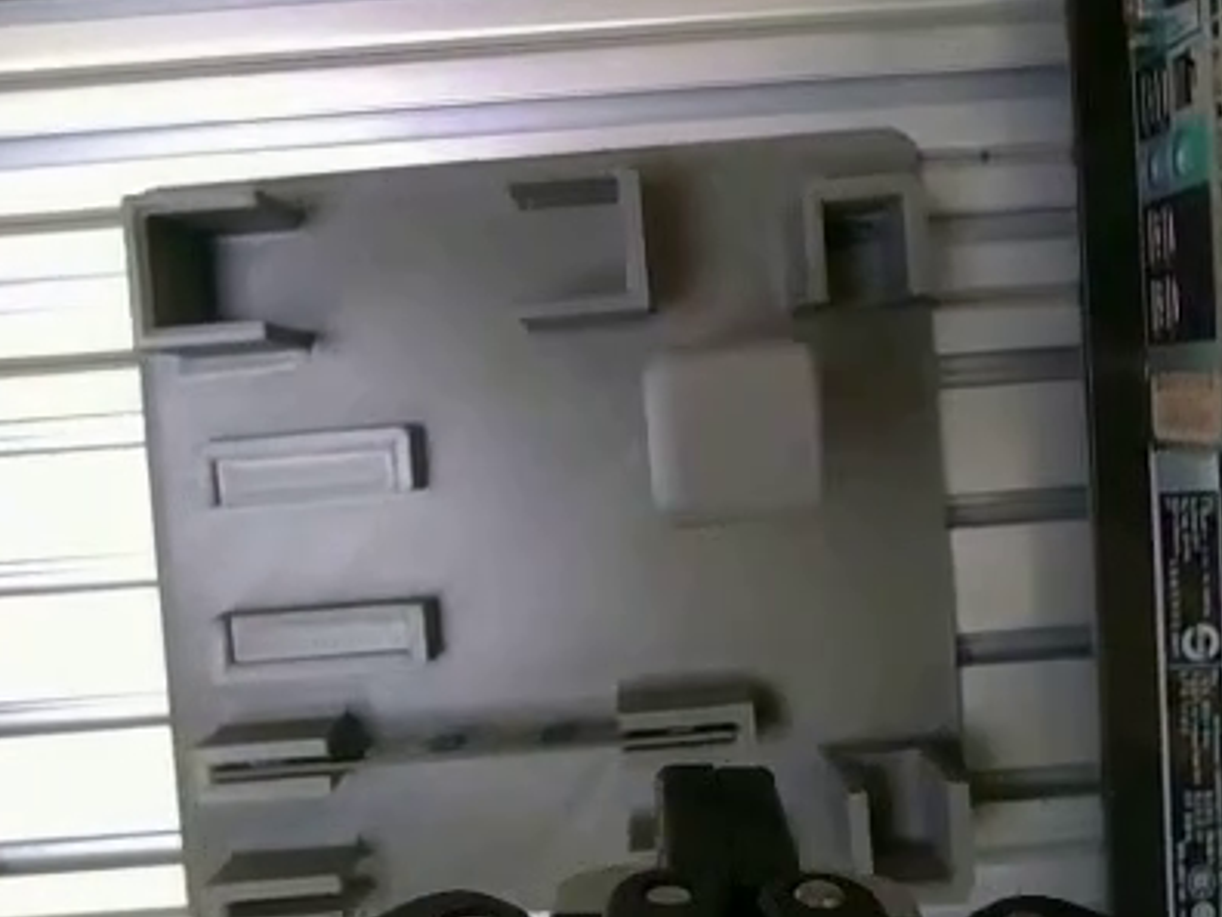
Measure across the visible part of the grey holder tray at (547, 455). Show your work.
True span ≈ 21.5 cm
Edge pixels: (163, 573), (941, 513)
Apparent span = sqrt((941 - 163)^2 + (573 - 513)^2) = 780 px
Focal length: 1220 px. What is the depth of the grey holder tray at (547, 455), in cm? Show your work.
Distance = focal length * true span / apparent span = 1220 * 21.5 / 780 = 33.6 cm
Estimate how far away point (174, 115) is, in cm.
34.0
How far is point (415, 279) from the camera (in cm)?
33.1
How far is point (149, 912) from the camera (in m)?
0.341
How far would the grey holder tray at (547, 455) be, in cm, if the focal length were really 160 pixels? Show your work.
Distance = focal length * true span / apparent span = 160 * 21.5 / 780 = 4.4 cm
